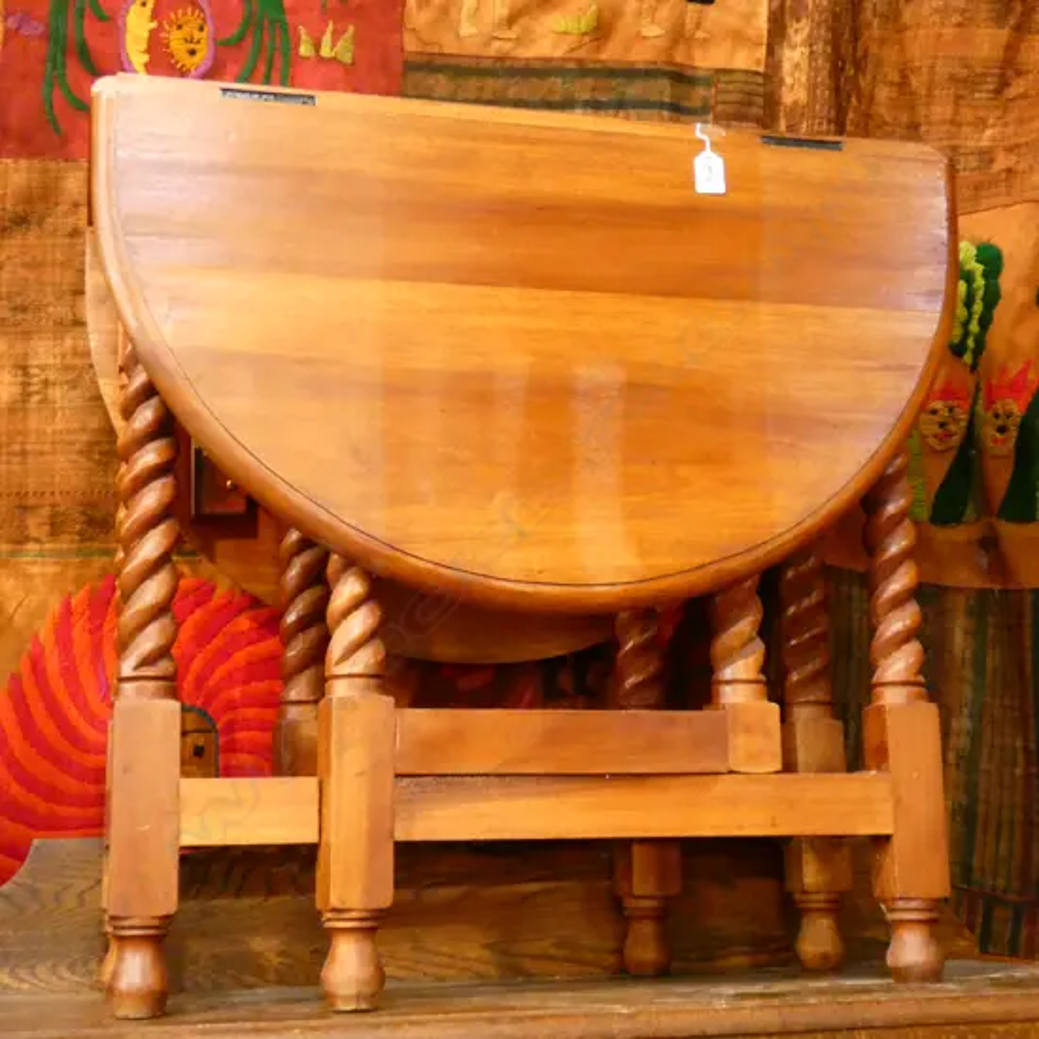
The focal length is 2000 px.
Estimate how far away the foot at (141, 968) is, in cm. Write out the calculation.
Endpoints: (138, 917), (137, 1019)
Actual size ≈ 7.8 cm
Size in the image = √((138 - 137)² + (1019 - 917)²) = 102 px
Distance from the camera = focal length · actual size / size in the image = 2000 · 7.8 / 102 = 152.9 cm
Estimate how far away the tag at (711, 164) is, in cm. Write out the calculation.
Endpoints: (707, 125), (710, 196)
Actual size ≈ 6.1 cm
Size in the image = √((710 - 707)² + (196 - 125)²) = 71 px
Distance from the camera = focal length · actual size / size in the image = 2000 · 6.1 / 71 = 171.8 cm
